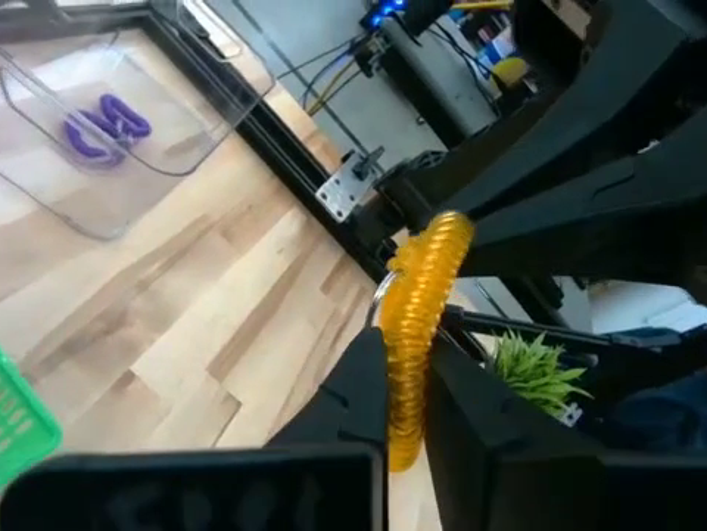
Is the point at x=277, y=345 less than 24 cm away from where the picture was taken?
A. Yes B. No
B
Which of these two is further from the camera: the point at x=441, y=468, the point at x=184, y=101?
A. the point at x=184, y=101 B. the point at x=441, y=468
A
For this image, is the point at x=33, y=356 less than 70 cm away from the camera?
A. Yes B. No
A
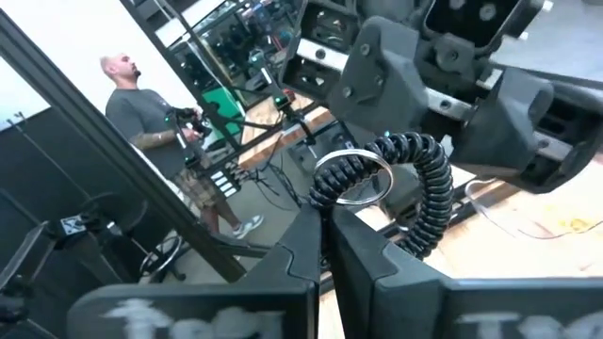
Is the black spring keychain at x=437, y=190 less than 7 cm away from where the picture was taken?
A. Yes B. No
B
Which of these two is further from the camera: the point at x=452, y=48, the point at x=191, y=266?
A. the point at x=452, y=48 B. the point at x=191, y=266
B
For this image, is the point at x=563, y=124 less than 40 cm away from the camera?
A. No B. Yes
B
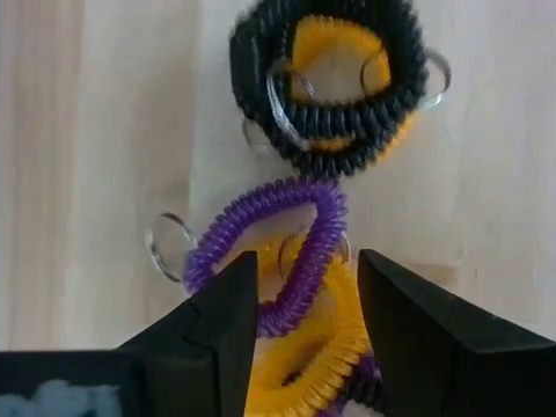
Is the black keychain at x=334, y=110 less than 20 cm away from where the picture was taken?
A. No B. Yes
B
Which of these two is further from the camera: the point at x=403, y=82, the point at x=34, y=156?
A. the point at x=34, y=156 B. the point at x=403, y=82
A
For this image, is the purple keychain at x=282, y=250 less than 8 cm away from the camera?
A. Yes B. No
B
